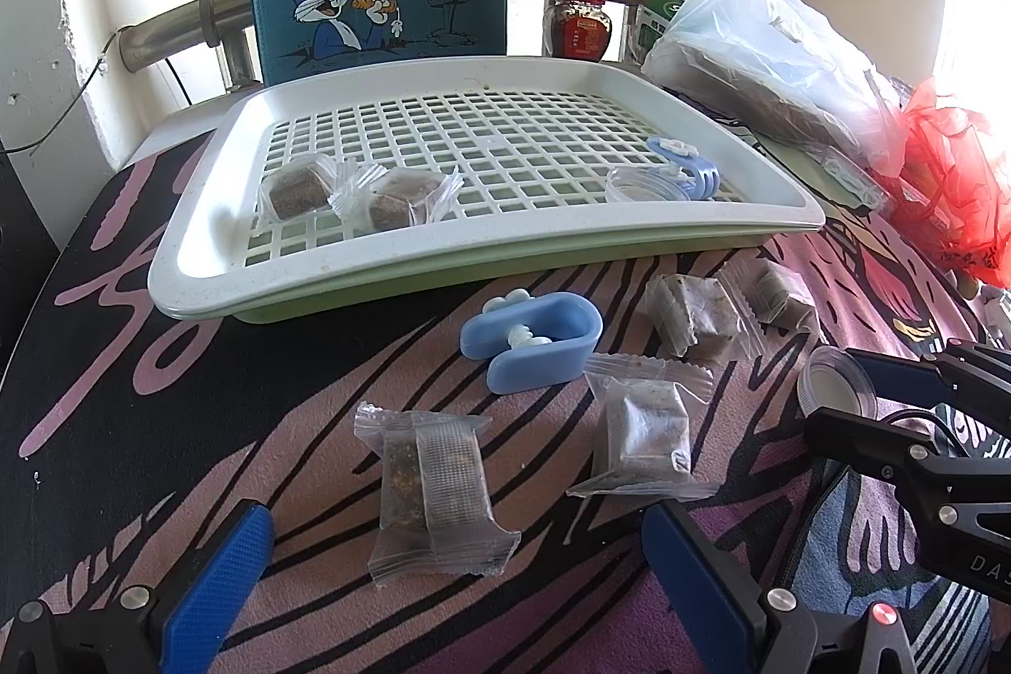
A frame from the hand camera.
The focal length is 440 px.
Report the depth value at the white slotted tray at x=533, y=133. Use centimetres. 23.6 cm
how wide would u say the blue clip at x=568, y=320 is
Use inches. 1.1 in
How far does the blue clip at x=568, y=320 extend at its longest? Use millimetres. 43 mm
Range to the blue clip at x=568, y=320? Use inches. 5.3 in
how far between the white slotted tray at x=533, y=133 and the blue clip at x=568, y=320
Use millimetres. 166 mm
